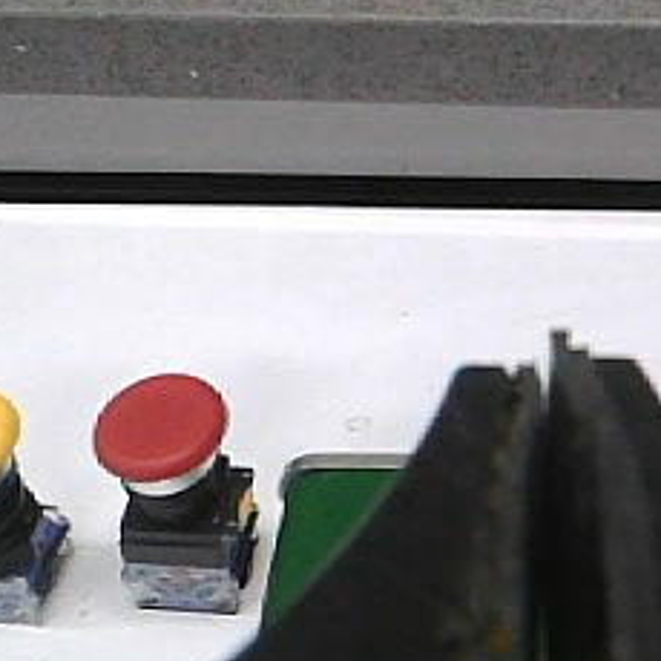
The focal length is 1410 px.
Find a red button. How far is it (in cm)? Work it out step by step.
Position in the image: (162, 423)
Edges: (96, 428), (225, 428)
Size in pixels = 225 − 96 = 129 px
Actual size ≈ 3.8 cm
Depth = focal length × actual size / size in pixels = 1410 × 3.8 / 129 = 41.5 cm
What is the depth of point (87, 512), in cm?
48.4
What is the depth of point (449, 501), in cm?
9.4
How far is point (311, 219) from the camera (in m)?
0.59
